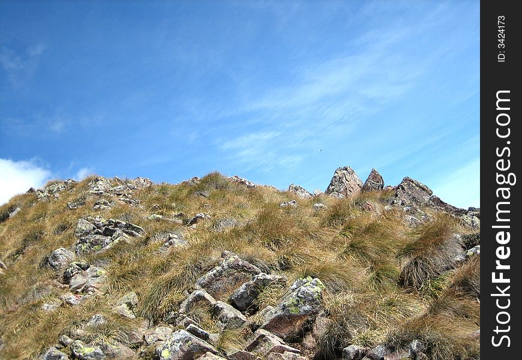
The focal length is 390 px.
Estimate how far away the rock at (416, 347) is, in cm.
541.0
